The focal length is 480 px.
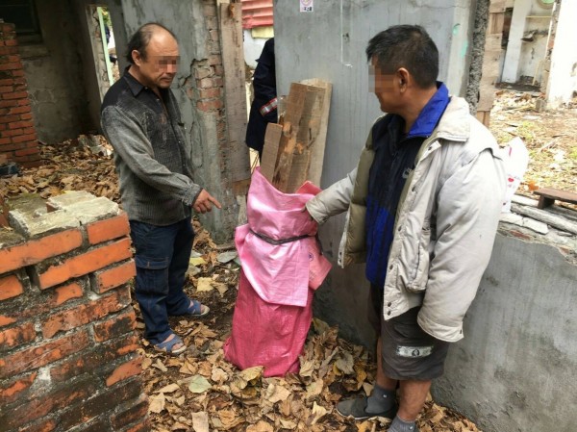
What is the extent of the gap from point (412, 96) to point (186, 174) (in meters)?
1.83

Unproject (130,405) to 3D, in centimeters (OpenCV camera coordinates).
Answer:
(-70, 84, 212)

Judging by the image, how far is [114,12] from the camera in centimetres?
654

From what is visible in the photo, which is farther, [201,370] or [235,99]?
[235,99]

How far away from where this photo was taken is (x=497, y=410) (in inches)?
102

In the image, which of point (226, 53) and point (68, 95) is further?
point (68, 95)

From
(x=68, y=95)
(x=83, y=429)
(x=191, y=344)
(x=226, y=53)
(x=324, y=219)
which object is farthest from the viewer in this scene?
(x=68, y=95)

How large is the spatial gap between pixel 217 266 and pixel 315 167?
6.63 ft

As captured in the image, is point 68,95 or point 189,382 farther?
point 68,95

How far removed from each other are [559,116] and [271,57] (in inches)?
295

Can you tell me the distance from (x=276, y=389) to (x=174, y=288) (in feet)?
3.98

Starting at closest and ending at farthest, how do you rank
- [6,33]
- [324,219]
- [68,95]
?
[324,219] → [6,33] → [68,95]

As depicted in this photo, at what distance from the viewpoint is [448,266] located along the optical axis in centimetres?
199

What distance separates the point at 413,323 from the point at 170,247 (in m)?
1.76

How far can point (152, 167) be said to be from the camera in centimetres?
284

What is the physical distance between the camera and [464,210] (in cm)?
189

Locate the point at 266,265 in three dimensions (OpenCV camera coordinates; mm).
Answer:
(-130, 295, 2879)

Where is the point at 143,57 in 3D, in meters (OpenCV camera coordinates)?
(-0.85, -0.93, 2.82)

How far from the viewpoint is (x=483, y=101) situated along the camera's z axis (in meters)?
2.48

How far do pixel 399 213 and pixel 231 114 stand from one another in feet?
9.85

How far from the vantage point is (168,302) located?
3.78m

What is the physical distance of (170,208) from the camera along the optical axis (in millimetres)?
3176

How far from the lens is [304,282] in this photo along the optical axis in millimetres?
2914
